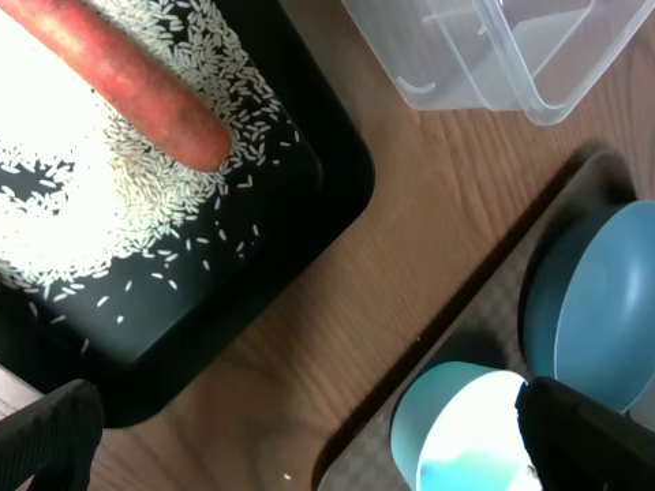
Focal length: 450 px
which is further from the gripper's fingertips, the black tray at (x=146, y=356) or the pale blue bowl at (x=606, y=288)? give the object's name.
The pale blue bowl.

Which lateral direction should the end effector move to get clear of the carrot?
Right.

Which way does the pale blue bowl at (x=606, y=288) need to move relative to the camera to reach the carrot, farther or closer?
Closer.

